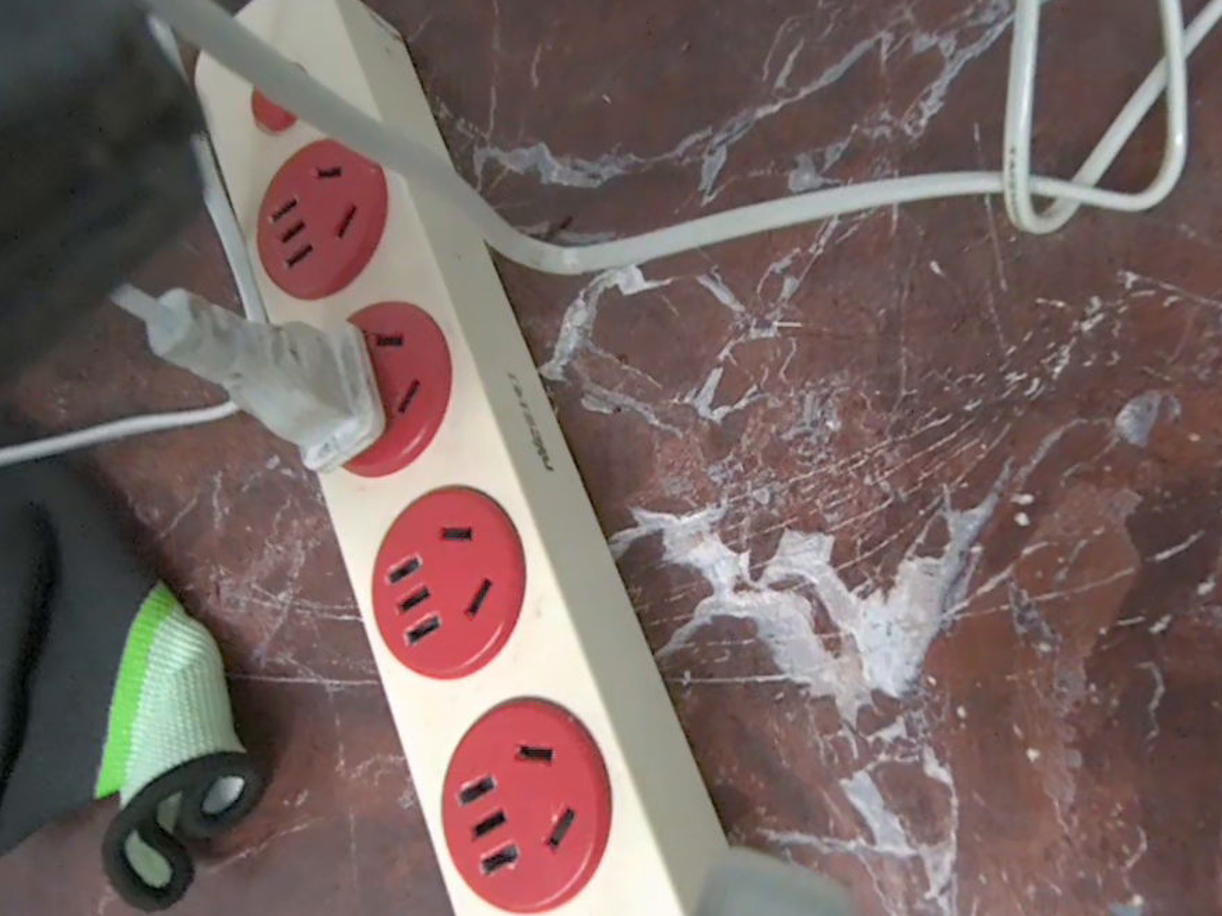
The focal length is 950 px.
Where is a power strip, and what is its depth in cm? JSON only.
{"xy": [562, 795], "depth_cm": 17.7}
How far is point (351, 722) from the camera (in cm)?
23.4
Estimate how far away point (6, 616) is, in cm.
25.0
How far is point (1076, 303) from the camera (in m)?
0.191
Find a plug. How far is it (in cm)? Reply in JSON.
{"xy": [292, 369], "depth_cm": 18.7}
